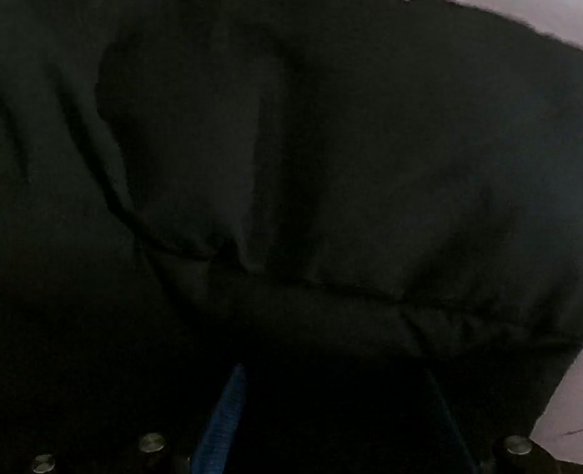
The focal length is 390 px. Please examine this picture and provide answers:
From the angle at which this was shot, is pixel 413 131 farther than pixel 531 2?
No

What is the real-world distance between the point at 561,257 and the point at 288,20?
13.1cm

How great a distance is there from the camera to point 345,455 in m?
0.089

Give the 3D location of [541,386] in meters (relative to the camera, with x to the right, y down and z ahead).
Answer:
(0.072, 0.043, 0.088)

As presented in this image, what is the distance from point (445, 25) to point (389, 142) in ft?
0.213

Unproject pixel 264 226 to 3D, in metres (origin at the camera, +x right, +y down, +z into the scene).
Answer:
(-0.008, -0.003, 0.113)

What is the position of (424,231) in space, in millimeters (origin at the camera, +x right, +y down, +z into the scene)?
(38, -2, 105)

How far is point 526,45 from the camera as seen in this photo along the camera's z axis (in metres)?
0.123

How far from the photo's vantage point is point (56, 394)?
9.3cm

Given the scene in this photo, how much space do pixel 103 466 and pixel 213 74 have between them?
0.123 meters

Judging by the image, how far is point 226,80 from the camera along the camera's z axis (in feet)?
0.412

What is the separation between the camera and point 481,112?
0.110 metres

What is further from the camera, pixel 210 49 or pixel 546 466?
pixel 210 49

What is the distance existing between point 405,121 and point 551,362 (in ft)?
0.287

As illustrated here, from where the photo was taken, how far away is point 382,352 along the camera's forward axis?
0.331 ft

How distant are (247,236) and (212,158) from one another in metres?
0.027

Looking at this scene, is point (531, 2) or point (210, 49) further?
point (531, 2)

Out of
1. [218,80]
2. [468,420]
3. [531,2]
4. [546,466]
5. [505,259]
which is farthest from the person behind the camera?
[531,2]

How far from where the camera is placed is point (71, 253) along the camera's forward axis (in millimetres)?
115

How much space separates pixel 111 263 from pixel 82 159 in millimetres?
42

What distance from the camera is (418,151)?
11.0 centimetres

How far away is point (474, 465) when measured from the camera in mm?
59

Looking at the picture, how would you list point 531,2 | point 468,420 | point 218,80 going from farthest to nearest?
point 531,2 → point 218,80 → point 468,420
